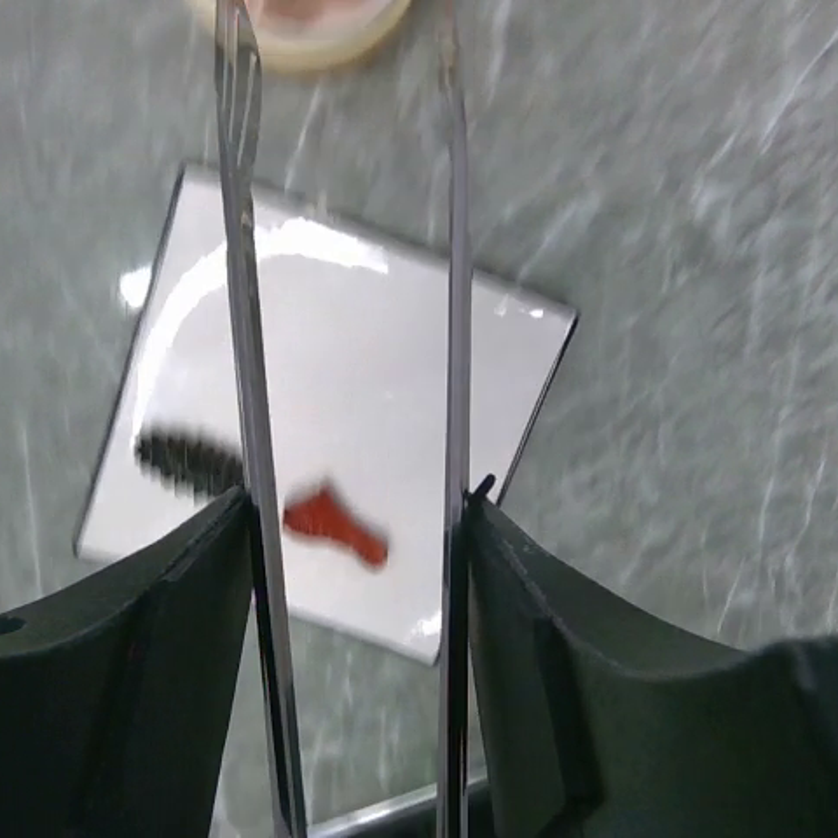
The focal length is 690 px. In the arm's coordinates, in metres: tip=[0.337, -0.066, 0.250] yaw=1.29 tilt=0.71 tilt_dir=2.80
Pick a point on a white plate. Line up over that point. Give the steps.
White plate: at (357, 332)
Where the gripper would land: (355, 384)
Error right in the picture ≈ 0.000 m
Error up in the picture ≈ 0.028 m
Picture right, in the arm's axes = (cos(yaw), sin(yaw)) = (cos(1.29), sin(1.29)) = (0.277, 0.961)
Picture up, in the arm's axes = (-sin(yaw), cos(yaw)) = (-0.961, 0.277)
Move = error right · picture right + error up · picture up = 0.000 · (0.277, 0.961) + 0.028 · (-0.961, 0.277) = (-0.027, 0.008) m
Goal = tip + move = (0.337, -0.066) + (-0.027, 0.008) = (0.310, -0.058) m
Length of the move = √((-0.027)² + 0.008²) = 0.028 m
Already lined up (within 0.02 m)? 0.028 ≥ 0.02, so no
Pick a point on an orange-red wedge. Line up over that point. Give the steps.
Orange-red wedge: at (334, 526)
Where the gripper would land: (355, 384)
Error right in the picture ≈ -0.012 m
Error up in the picture ≈ -0.078 m
Picture right, in the arm's axes = (cos(yaw), sin(yaw)) = (cos(1.29), sin(1.29)) = (0.277, 0.961)
Picture up, in the arm's axes = (-sin(yaw), cos(yaw)) = (-0.961, 0.277)
Move = error right · picture right + error up · picture up = -0.012 · (0.277, 0.961) + (-0.078) · (-0.961, 0.277) = (0.072, -0.033) m
Goal = tip + move = (0.337, -0.066) + (0.072, -0.033) = (0.409, -0.099) m
Length of the move = √(0.072² + (-0.033)²) = 0.079 m
Already lined up (within 0.02 m)? 0.079 ≥ 0.02, so no
